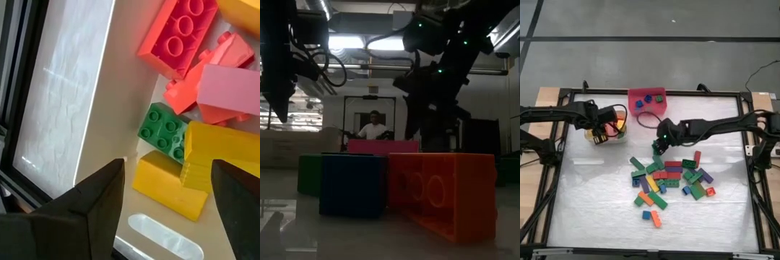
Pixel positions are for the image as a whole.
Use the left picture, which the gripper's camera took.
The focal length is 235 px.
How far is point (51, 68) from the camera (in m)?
0.266
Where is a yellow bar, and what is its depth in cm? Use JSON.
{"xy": [244, 156], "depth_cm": 15.0}
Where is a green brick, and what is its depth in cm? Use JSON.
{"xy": [160, 130], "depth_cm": 19.5}
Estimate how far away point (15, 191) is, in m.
0.306
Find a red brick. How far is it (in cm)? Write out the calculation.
Position in the image: (177, 36)
Edges: (154, 20), (201, 44)
Size in the image = sqrt((201 - 154)^2 + (44 - 20)^2) = 53 px
True size ≈ 3.6 cm
Depth = focal length * true size / size in the image = 235 * 3.6 / 53 = 16.0 cm
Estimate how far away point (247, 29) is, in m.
0.154
